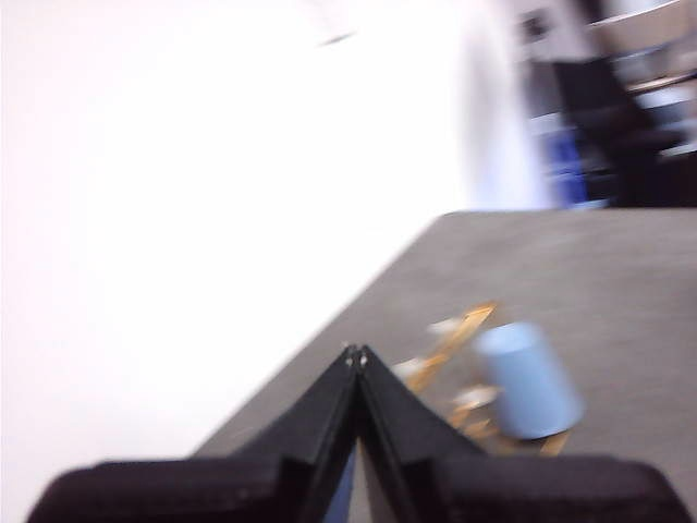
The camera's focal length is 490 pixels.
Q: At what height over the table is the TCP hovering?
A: 43.4 cm
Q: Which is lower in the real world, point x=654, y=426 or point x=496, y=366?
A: point x=654, y=426
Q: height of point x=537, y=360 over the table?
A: 12.3 cm
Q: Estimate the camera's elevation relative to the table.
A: 51.3 cm
